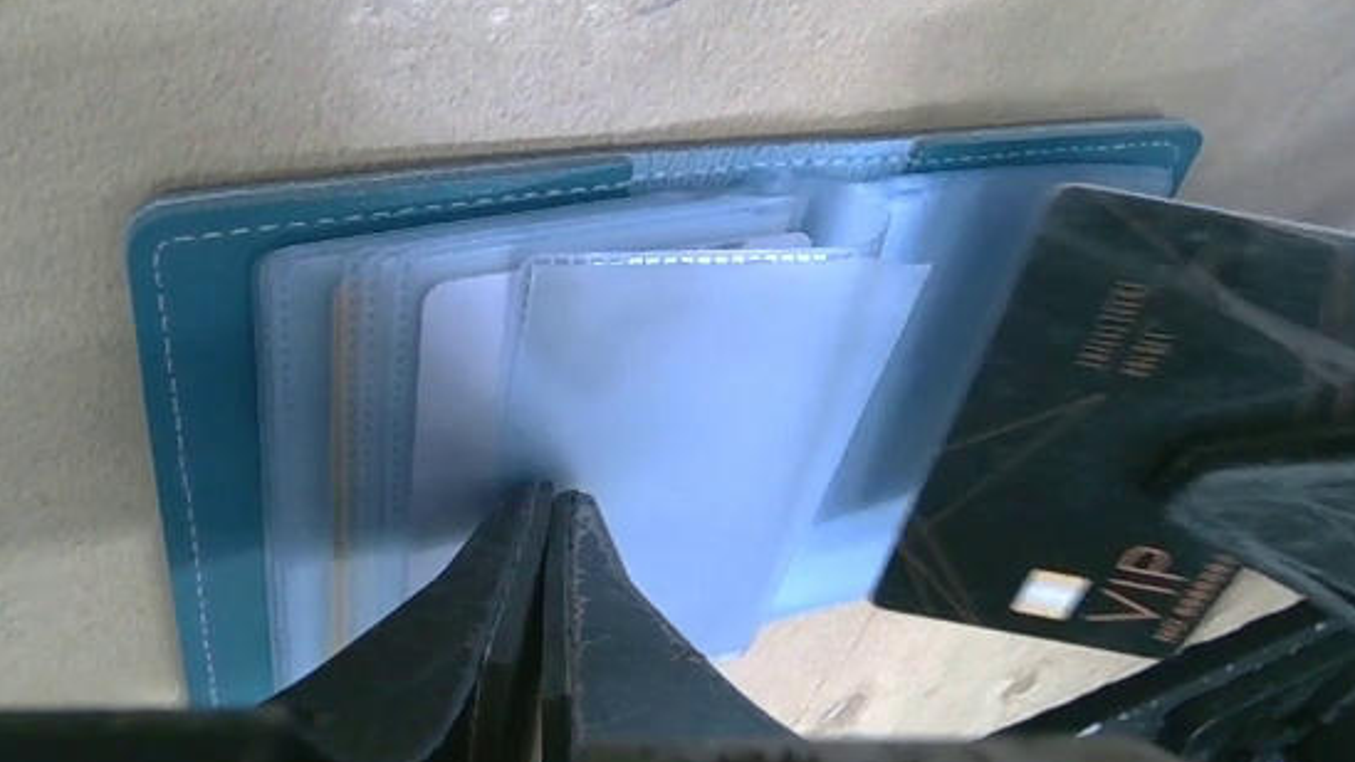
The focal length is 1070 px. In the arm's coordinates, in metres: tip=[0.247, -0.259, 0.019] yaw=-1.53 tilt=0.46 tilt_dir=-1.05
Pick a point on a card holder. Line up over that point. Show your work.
Card holder: pixel (216, 342)
Where the gripper would land: (519, 451)
Offset right in the picture ≈ -0.038 m
Offset up in the picture ≈ 0.035 m
Picture right, in the arm's axes = (cos(yaw), sin(yaw)) = (cos(-1.53), sin(-1.53)) = (0.041, -0.999)
Picture up, in the arm's axes = (-sin(yaw), cos(yaw)) = (0.999, 0.041)
Move = offset right × picture right + offset up × picture up = -0.038 × (0.041, -0.999) + 0.035 × (0.999, 0.041) = (0.033, 0.039) m
New position = tip + move = (0.247, -0.259) + (0.033, 0.039) = (0.280, -0.220) m
Length of the move = √(0.033² + 0.039²) = 0.051 m
Lined up to begin with (within 0.02 m)? 0.051 ≥ 0.02, so no
